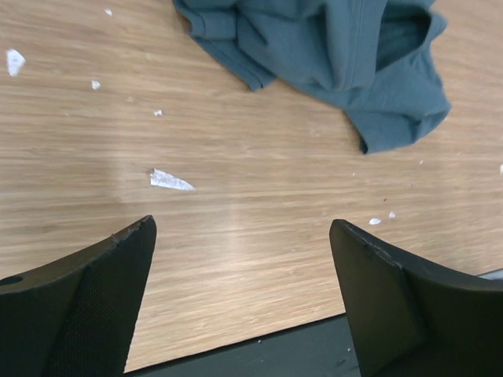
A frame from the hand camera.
- distance from fingertips to the cloth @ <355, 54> (cm): 17.8
- distance from fingertips to the white fleck @ <16, 60> (cm): 18.6
